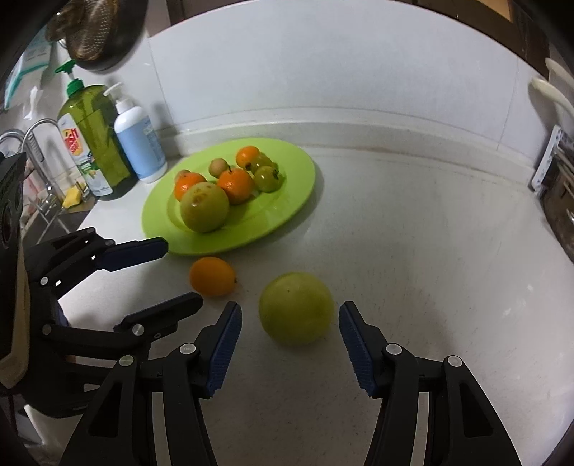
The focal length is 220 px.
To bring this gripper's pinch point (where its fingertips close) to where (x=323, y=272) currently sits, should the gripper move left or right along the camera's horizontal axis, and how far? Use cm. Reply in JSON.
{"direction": "right", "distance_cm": 2.7}

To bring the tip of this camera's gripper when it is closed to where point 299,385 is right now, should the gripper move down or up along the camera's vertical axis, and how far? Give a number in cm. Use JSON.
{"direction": "down", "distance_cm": 5.9}

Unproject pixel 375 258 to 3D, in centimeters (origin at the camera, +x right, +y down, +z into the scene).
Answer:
(7.6, 1.1, 18.7)

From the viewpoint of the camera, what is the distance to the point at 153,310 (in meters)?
0.10

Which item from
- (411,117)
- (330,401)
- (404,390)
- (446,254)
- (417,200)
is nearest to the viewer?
(404,390)

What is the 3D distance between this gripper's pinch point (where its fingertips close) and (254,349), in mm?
52

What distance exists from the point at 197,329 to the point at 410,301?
0.18 metres

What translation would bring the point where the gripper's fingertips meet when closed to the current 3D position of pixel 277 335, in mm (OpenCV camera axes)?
(-9, 20, 2)

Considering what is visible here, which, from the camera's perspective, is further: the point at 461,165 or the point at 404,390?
the point at 461,165

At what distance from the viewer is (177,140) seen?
0.33 metres

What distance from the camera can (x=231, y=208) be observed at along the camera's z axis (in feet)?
0.78

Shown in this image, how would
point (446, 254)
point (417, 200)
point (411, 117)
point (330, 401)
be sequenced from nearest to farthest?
point (330, 401) < point (446, 254) < point (417, 200) < point (411, 117)

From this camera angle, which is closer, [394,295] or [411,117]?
[394,295]

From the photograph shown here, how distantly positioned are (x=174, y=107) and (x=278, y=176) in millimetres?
243

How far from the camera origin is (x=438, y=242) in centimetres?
19.0

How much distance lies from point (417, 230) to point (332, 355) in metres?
0.15

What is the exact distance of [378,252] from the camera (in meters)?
0.19

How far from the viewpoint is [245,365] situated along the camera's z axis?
0.14m

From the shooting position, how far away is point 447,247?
0.19 meters

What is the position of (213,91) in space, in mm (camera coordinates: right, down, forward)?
(-119, -242, 268)

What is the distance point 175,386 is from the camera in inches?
2.12

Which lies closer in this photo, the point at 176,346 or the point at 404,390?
the point at 404,390

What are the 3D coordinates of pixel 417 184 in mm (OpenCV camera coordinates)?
(168, -82, 249)

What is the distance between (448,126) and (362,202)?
223mm

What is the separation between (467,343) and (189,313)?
21.6 cm

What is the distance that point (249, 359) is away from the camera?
0.474 feet

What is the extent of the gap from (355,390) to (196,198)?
197 millimetres
